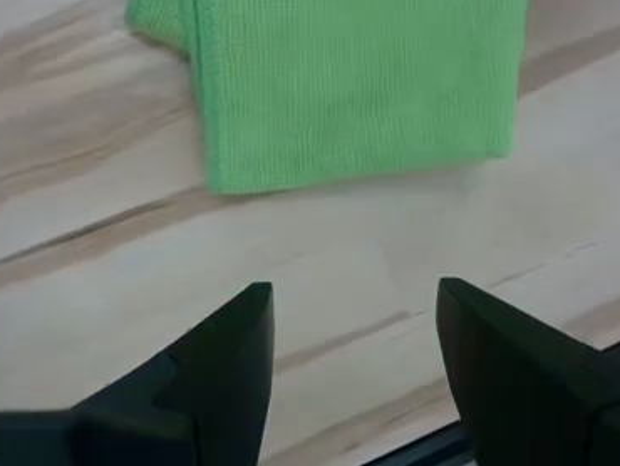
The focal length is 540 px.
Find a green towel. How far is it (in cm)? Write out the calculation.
Location: (341, 5)
Edge pixels: (178, 47), (521, 47)
Size in the image = 521 − 178 = 343 px
Real size ≈ 13.6 cm
Depth = focal length × real size ÷ size in the image = 540 × 13.6 ÷ 343 = 21.4 cm
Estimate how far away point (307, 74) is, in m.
0.20
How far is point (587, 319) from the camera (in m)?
0.26
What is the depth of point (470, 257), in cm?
24.3
